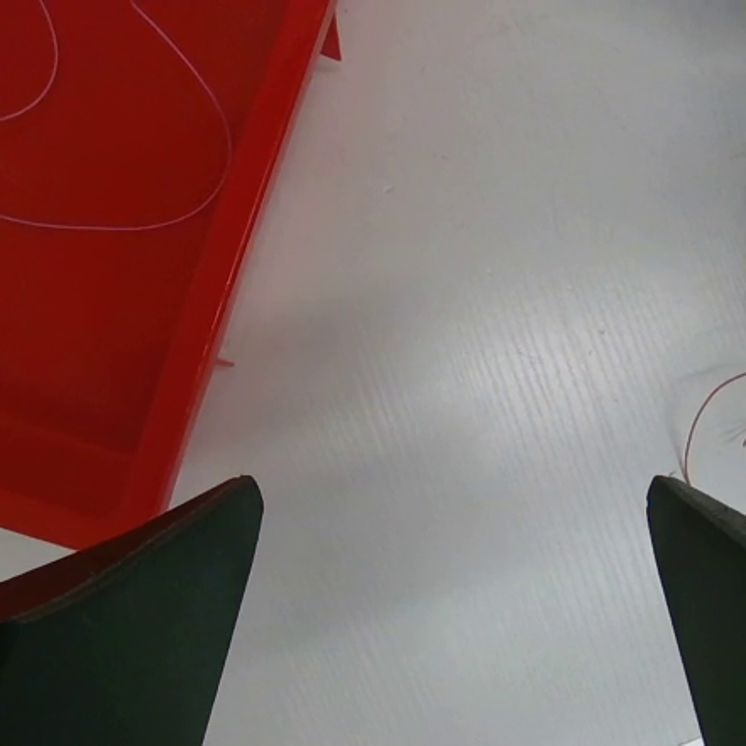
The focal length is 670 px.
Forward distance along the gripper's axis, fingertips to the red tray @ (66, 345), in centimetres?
Approx. 12.8 cm.
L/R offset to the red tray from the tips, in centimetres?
Best guess: 17.3 cm left.
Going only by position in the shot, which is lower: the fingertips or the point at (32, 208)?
In the shot, the fingertips appear lower than the point at (32, 208).
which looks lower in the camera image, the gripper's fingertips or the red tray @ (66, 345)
The gripper's fingertips are lower in the camera image.
